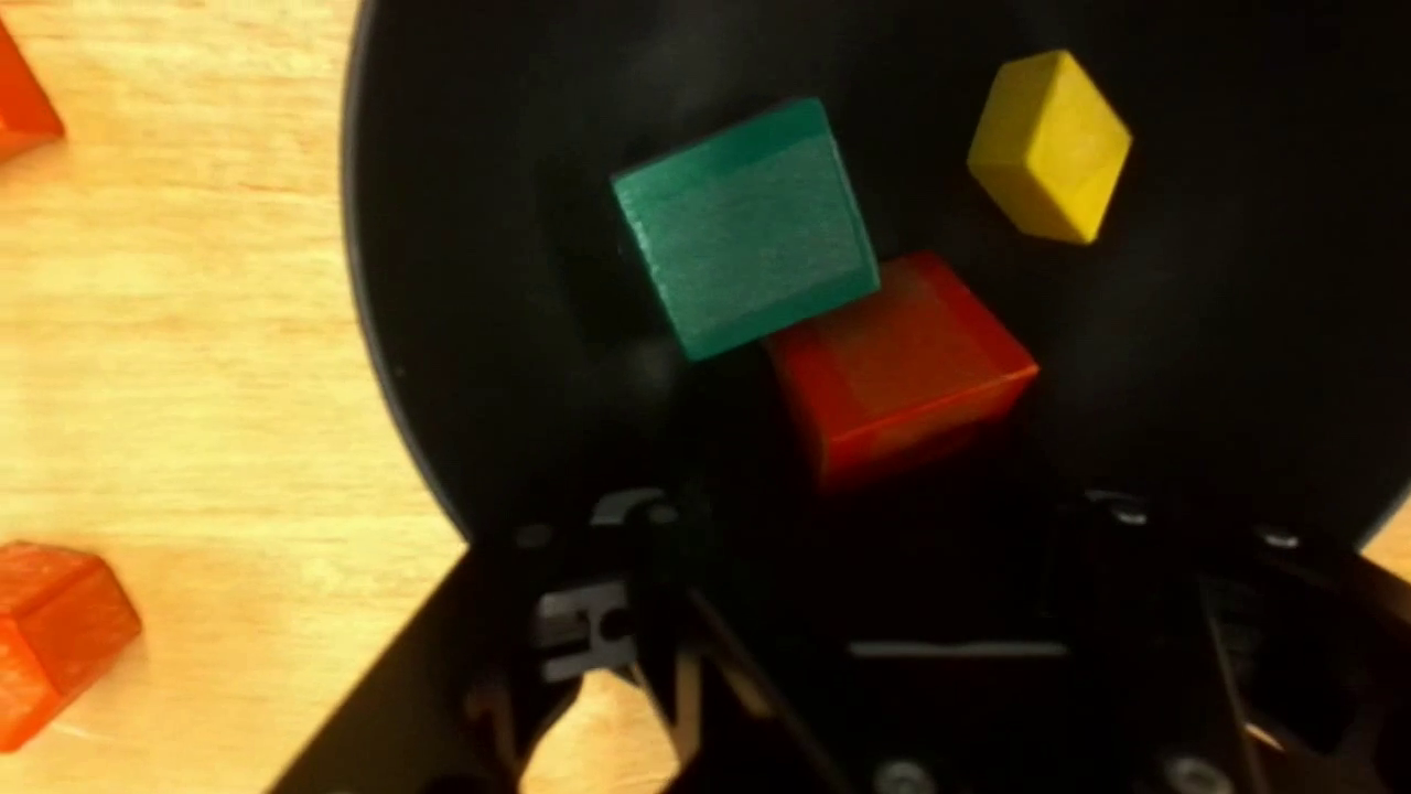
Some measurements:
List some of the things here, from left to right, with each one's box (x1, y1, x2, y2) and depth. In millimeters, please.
1. orange block: [0, 543, 141, 752]; 179 mm
2. orange block: [0, 22, 64, 162]; 158 mm
3. black bowl: [345, 0, 1411, 544]; 152 mm
4. green block: [613, 99, 879, 361]; 133 mm
5. red block: [769, 253, 1038, 490]; 145 mm
6. yellow block: [968, 51, 1131, 244]; 147 mm

